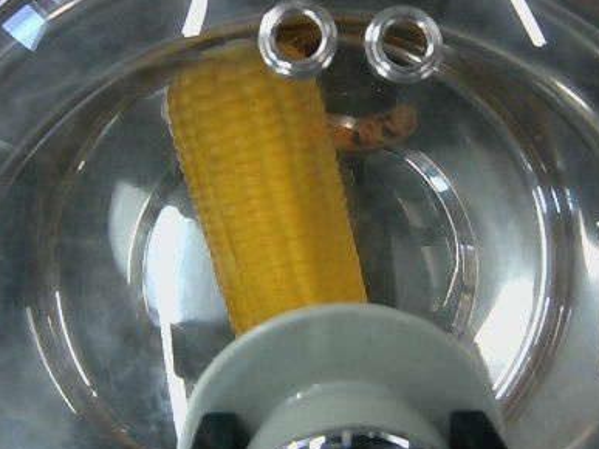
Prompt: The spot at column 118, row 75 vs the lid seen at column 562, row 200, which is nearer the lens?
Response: The spot at column 118, row 75

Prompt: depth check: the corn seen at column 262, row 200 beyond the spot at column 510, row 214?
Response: No

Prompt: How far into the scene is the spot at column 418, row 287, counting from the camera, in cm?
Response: 28.7 centimetres

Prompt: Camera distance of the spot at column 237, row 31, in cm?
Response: 18.3 centimetres

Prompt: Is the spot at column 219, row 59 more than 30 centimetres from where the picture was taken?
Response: No

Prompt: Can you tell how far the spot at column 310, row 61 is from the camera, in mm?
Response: 189 millimetres

